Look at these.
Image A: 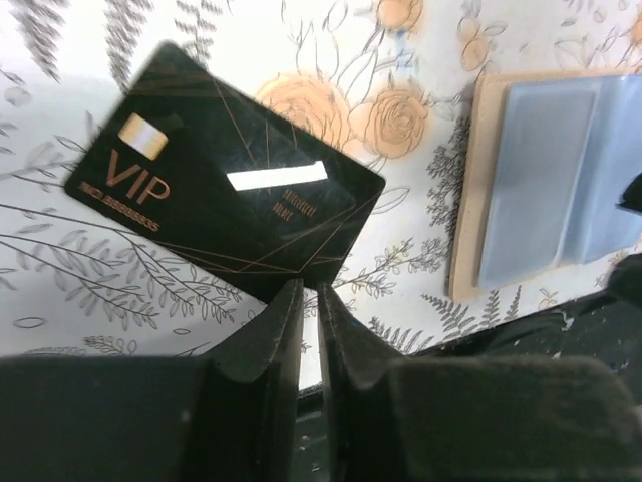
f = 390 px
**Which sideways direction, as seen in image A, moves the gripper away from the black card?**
Right.

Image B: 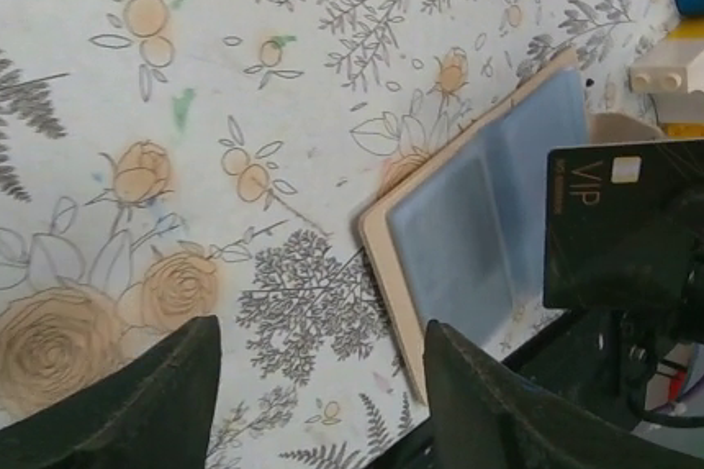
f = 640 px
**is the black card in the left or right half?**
Right.

